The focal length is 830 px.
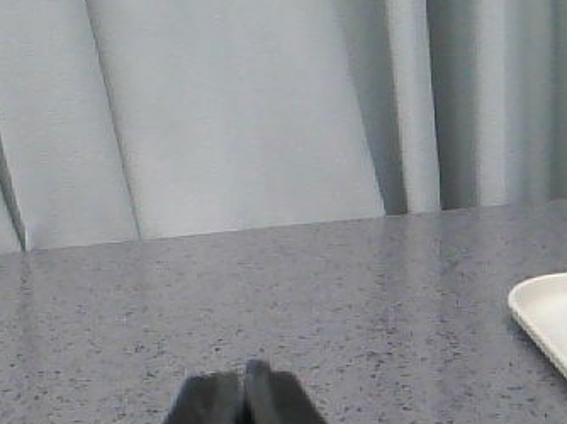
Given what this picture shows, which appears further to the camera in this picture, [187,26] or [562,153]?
[562,153]

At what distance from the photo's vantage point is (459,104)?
2.155ft

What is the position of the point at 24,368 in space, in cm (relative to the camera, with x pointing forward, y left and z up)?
(42.2, 13.3, -8.1)

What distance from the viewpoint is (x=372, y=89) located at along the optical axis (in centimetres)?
64.0

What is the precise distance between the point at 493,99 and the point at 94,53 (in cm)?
29.9

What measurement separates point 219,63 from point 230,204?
0.11 m

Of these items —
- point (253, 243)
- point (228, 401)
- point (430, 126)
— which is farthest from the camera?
point (430, 126)

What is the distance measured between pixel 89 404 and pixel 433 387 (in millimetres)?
156

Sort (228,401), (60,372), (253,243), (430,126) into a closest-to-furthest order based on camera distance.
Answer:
(228,401) < (60,372) < (253,243) < (430,126)

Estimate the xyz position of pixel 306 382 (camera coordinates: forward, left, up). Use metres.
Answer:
(0.381, -0.010, -0.078)

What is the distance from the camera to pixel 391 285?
1.617 ft

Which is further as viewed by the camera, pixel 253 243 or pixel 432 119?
pixel 432 119

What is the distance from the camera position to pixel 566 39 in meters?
0.66

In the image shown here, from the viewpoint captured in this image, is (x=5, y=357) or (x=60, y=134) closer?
(x=5, y=357)

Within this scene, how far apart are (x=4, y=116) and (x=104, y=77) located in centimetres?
7.8

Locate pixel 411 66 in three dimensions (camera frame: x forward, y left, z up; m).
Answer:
(0.622, -0.094, 0.106)

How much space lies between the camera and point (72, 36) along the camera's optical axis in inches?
23.16

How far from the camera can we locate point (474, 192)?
67.1 cm

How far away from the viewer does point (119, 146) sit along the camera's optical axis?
2.066ft

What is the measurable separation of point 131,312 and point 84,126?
0.18 m

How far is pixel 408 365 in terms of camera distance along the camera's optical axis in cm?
38.9

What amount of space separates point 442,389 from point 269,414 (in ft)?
0.91

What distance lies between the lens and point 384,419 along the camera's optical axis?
34.2 cm
